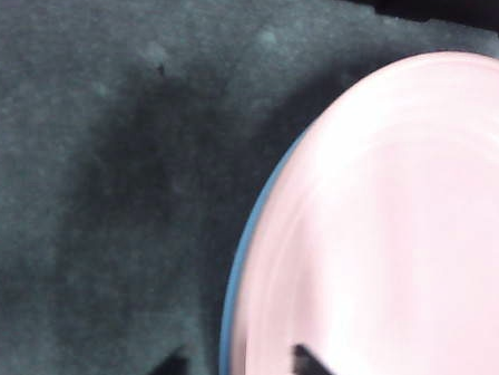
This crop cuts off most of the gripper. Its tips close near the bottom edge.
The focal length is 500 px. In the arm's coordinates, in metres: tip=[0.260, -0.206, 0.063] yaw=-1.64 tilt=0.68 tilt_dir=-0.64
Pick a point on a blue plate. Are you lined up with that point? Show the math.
Blue plate: at (231, 308)
Spot straight below the gripper: (228, 361)
Gap right in the image ≈ 0.002 m
Gap up in the image ≈ 0.013 m
Image right, in the arm's axes = (cos(yaw), sin(yaw)) = (cos(-1.64), sin(-1.64)) = (-0.069, -0.998)
Image up, in the arm's axes = (-sin(yaw), cos(yaw)) = (0.998, -0.069)
Move = gap right · image right + gap up · image up = 0.002 · (-0.069, -0.998) + 0.013 · (0.998, -0.069) = (0.013, -0.003) m
Target = tip + move = (0.260, -0.206) + (0.013, -0.003) = (0.273, -0.209) m
Distance to move = √(0.013² + (-0.003)²) = 0.013 m
Lined up (within 0.02 m)? 0.013 < 0.02, so yes
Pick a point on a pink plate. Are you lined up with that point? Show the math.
Pink plate: at (434, 275)
Spot straight below the gripper: (228, 361)
Gap right in the image ≈ 0.094 m
Gap up in the image ≈ 0.030 m
Image right, in the arm's axes = (cos(yaw), sin(yaw)) = (cos(-1.64), sin(-1.64)) = (-0.069, -0.998)
Image up, in the arm's axes = (-sin(yaw), cos(yaw)) = (0.998, -0.069)
Move = gap right · image right + gap up · image up = 0.094 · (-0.069, -0.998) + 0.030 · (0.998, -0.069) = (0.023, -0.096) m
Target = tip + move = (0.260, -0.206) + (0.023, -0.096) = (0.283, -0.302) m
Distance to move = √(0.023² + (-0.096)²) = 0.099 m
Lined up (within 0.02 m)? 0.099 ≥ 0.02, so no
